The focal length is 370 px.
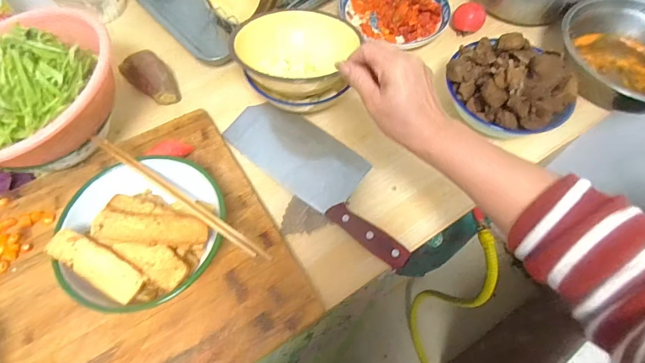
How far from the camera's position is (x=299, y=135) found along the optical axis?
1.853 feet

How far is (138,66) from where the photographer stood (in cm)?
58.8

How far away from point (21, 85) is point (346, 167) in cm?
40.0

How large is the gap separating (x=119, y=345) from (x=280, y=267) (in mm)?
197

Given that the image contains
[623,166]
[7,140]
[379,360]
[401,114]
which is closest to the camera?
[401,114]

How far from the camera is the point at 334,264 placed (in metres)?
0.49

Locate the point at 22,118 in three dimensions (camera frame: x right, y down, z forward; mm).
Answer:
(-343, -72, 425)

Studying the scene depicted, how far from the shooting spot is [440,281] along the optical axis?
1.20 meters

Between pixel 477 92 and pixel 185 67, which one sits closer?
pixel 477 92

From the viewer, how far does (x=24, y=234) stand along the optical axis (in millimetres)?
474

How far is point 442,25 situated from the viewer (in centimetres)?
67.4

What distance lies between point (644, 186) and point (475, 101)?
0.55 m

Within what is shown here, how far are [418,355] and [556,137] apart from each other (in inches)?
33.55

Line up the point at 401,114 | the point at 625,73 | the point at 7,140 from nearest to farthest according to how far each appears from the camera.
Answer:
the point at 401,114
the point at 7,140
the point at 625,73

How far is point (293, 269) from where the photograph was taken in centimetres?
46.5

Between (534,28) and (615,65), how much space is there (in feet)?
0.50

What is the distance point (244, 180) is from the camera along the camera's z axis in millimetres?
525

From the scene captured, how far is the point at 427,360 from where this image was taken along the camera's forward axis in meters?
1.18

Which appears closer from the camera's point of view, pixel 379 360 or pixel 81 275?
pixel 81 275

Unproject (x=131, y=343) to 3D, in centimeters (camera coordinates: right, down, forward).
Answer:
(-21.5, 18.3, 41.9)

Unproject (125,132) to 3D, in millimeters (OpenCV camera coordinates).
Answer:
(-309, -77, 584)

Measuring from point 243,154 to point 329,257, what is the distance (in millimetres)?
207

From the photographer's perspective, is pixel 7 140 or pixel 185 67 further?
pixel 185 67
